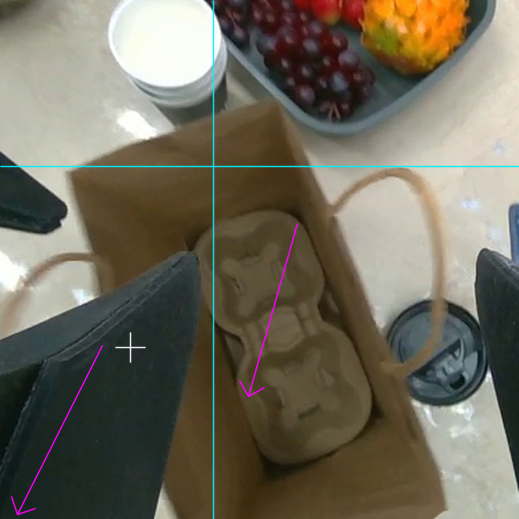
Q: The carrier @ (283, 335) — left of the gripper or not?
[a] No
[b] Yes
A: b
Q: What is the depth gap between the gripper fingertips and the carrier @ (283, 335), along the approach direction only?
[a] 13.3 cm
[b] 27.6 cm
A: a
